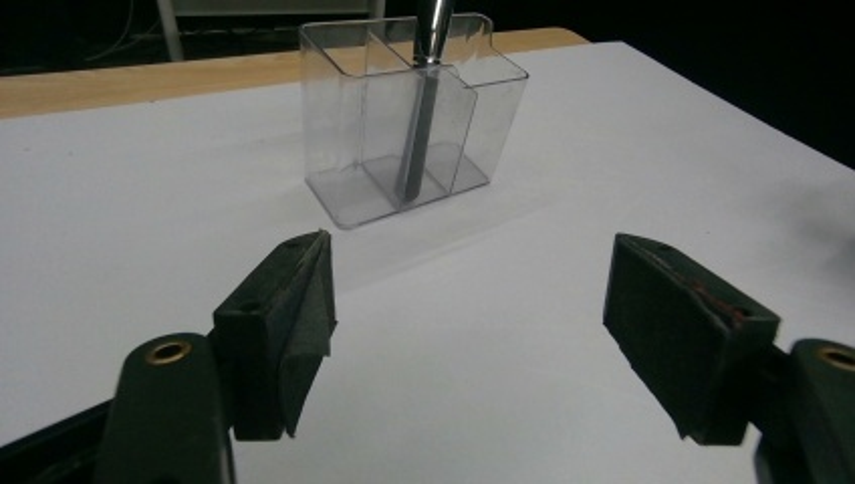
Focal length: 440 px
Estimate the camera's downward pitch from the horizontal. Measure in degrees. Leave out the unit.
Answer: 45
